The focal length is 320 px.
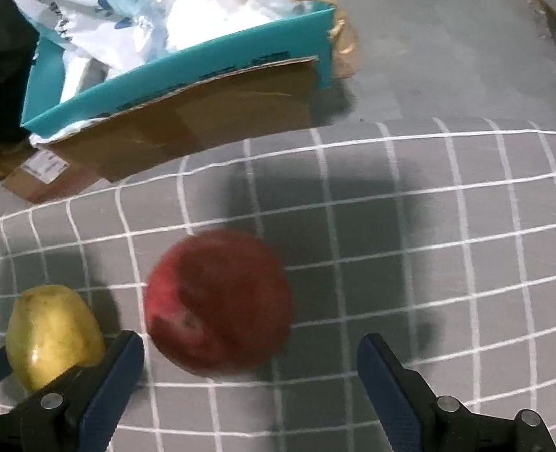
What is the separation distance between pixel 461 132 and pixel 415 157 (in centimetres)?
3.9

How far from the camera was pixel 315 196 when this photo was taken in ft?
0.58

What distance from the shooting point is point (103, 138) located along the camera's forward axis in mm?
332

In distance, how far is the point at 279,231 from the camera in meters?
0.18

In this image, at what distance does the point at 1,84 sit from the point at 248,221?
567mm

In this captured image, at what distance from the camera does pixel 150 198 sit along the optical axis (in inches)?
6.95

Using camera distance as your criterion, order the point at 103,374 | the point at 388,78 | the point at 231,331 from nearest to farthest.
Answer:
the point at 103,374
the point at 231,331
the point at 388,78

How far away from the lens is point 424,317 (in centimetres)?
16.5

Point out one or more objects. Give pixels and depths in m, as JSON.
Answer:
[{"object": "red apple", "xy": [219, 302], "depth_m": 0.119}, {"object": "teal box", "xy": [180, 57], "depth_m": 0.256}]

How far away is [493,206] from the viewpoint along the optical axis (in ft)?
0.54

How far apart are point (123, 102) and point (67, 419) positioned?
12.15 inches

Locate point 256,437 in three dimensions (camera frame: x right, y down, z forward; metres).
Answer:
(-0.011, 0.124, 0.159)

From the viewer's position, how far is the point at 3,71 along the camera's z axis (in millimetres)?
337

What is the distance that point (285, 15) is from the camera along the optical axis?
10.15 inches

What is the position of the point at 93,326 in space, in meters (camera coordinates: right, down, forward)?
(-0.105, 0.056, 0.155)

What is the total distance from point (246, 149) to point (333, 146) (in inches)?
1.94

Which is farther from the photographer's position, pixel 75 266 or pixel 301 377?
pixel 75 266

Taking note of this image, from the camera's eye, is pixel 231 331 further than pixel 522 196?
No
